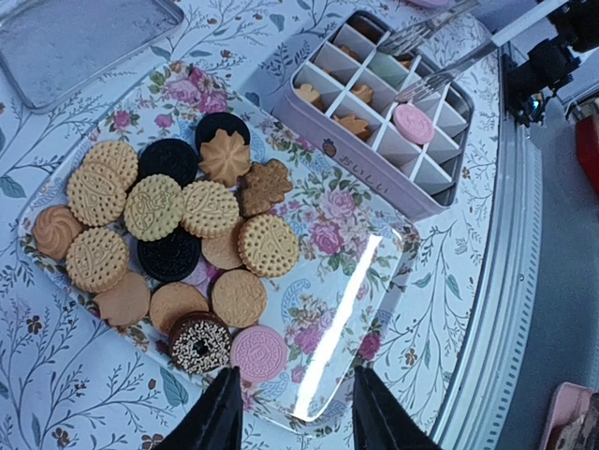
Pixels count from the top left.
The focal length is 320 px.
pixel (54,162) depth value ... 8.2 inches
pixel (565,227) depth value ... 17.6 inches
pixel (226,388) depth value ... 3.1 inches
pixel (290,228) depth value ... 9.9 inches
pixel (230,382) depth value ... 3.2 inches
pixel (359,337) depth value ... 10.2 inches
